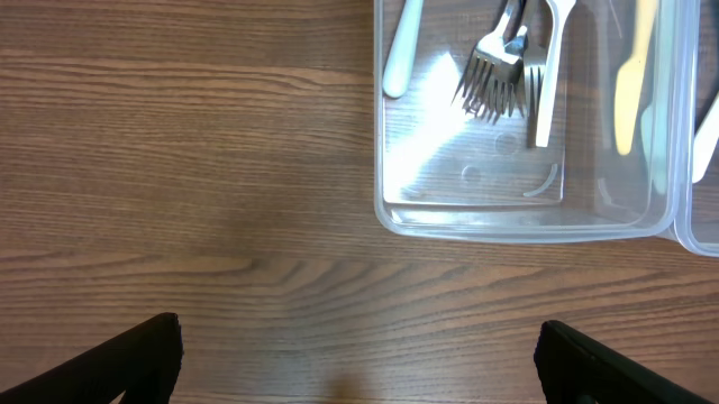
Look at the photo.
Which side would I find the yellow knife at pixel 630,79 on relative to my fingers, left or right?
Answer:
right
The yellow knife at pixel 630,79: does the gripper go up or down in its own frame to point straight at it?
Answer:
up
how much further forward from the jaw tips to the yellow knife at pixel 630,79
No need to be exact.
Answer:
about 25 cm
